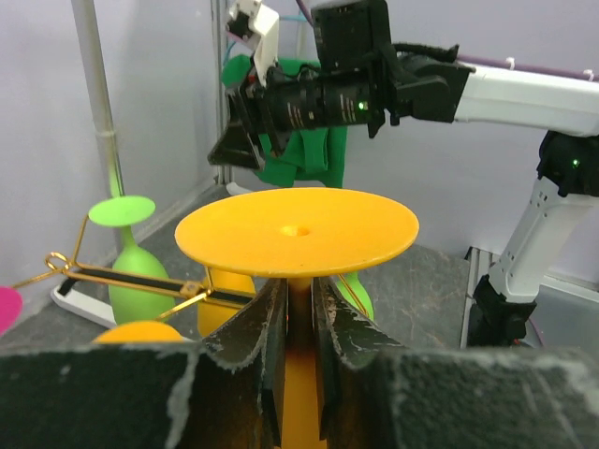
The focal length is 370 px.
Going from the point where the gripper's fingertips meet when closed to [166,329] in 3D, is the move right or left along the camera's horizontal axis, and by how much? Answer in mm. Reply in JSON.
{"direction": "left", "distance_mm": 105}

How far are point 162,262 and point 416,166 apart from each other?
625mm

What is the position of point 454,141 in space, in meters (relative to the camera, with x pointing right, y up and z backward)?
(0.337, 0.186, -0.822)

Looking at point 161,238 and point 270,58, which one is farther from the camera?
point 161,238

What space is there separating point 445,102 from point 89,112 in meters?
0.58

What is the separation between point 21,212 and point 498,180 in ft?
3.04

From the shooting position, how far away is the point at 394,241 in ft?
0.35

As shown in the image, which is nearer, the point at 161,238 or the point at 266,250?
the point at 266,250

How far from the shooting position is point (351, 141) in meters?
0.92

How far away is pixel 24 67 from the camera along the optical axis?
0.52m

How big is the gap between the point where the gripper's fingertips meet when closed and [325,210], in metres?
0.03

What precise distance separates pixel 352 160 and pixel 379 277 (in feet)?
1.03

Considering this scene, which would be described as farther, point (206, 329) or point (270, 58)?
point (206, 329)

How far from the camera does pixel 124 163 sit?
2.424 feet

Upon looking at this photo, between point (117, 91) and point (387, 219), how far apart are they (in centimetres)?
70.8

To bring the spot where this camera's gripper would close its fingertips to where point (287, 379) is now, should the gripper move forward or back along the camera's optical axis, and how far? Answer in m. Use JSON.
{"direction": "back", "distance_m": 0.035}

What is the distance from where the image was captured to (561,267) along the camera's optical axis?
84.8 centimetres

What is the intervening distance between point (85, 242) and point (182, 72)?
0.42 metres

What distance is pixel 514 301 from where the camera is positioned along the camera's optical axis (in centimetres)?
56.3

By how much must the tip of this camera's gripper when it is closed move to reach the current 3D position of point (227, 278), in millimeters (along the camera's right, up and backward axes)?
(-95, -49, -311)

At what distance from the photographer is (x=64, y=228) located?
646 millimetres

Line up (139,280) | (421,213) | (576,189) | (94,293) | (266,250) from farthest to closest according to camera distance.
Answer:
1. (421,213)
2. (94,293)
3. (576,189)
4. (139,280)
5. (266,250)

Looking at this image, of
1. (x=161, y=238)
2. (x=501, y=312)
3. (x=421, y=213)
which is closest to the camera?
(x=501, y=312)

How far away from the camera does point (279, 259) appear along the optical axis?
101 mm

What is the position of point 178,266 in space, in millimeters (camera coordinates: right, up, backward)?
(-270, -90, -775)

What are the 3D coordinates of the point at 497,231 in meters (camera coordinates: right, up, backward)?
(0.468, -0.018, -0.885)

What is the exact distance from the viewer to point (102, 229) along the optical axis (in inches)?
28.76
